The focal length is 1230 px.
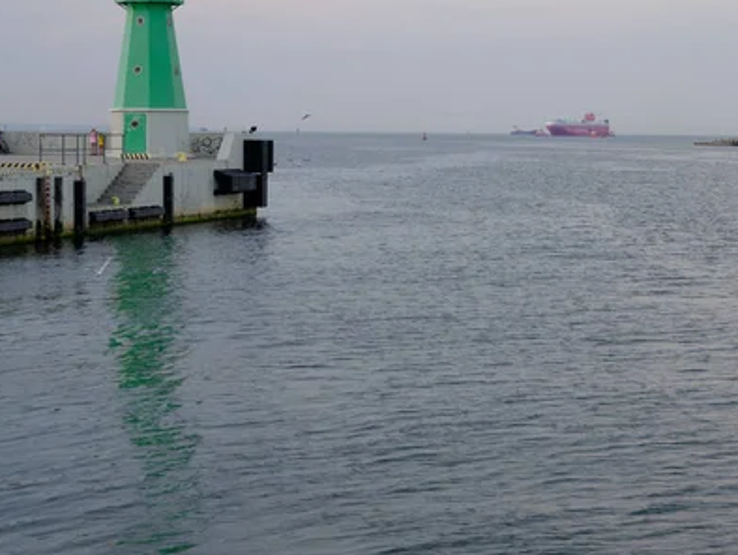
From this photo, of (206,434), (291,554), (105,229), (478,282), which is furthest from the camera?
(105,229)

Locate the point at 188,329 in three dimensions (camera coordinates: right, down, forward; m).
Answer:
(-4.45, 1.27, 30.19)

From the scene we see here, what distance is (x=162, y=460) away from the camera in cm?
1852

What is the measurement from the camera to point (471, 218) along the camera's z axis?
67825mm

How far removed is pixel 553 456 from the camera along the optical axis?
1900 centimetres

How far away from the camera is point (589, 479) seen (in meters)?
17.9

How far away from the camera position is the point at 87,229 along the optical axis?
4890cm

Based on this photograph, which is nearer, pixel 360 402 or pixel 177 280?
pixel 360 402

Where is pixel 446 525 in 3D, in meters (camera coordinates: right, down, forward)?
(0.99, 3.17, 15.81)

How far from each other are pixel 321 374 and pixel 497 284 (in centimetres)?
1538

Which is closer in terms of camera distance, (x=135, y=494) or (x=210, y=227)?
(x=135, y=494)

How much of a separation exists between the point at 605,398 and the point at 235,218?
38837 mm

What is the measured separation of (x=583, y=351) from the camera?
91.1 ft

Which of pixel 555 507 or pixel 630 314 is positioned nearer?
pixel 555 507

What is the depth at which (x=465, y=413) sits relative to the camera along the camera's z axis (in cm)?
2164

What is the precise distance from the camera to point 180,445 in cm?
1935

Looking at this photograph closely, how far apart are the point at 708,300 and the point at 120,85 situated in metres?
32.4

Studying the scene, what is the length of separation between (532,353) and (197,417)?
9.00m

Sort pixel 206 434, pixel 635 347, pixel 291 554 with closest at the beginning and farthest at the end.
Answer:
pixel 291 554 → pixel 206 434 → pixel 635 347

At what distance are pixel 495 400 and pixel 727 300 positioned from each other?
52.2ft

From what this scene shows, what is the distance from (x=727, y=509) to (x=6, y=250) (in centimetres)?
3226

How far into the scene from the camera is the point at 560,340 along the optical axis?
1144 inches

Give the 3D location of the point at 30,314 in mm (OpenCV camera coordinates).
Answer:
(-8647, 936, 31182)
